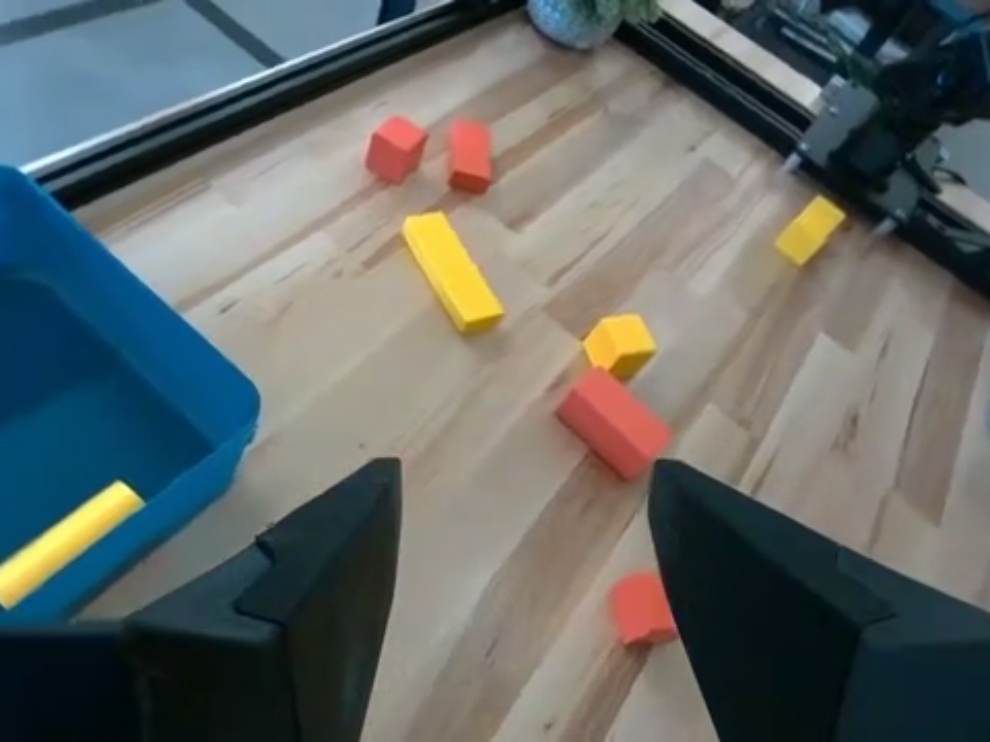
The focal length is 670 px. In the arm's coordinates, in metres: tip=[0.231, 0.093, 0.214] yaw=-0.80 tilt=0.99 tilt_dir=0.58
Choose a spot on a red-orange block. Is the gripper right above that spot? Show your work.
Red-orange block: at (603, 413)
Spot straight below the gripper: (354, 715)
Error right in the picture ≈ 0.124 m
Error up in the picture ≈ 0.159 m
Picture right, in the arm's axes = (cos(yaw), sin(yaw)) = (cos(-0.80), sin(-0.80)) = (0.697, -0.717)
Picture up, in the arm's axes = (-sin(yaw), cos(yaw)) = (0.717, 0.697)
Move = error right · picture right + error up · picture up = 0.124 · (0.697, -0.717) + 0.159 · (0.717, 0.697) = (0.200, 0.022) m
Target = tip + move = (0.231, 0.093) + (0.200, 0.022) = (0.431, 0.115) m
Length of the move = √(0.200² + 0.022²) = 0.201 m
Lined up (within 0.02 m)? 0.201 ≥ 0.02, so no
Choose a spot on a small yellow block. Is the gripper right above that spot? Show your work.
Small yellow block: at (460, 287)
Spot straight below the gripper: (354, 715)
Error right in the picture ≈ 0.041 m
Error up in the picture ≈ 0.246 m
Picture right, in the arm's axes = (cos(yaw), sin(yaw)) = (cos(-0.80), sin(-0.80)) = (0.697, -0.717)
Picture up, in the arm's axes = (-sin(yaw), cos(yaw)) = (0.717, 0.697)
Move = error right · picture right + error up · picture up = 0.041 · (0.697, -0.717) + 0.246 · (0.717, 0.697) = (0.205, 0.142) m
Target = tip + move = (0.231, 0.093) + (0.205, 0.142) = (0.436, 0.235) m
Length of the move = √(0.205² + 0.142²) = 0.249 m
Lined up (within 0.02 m)? 0.249 ≥ 0.02, so no
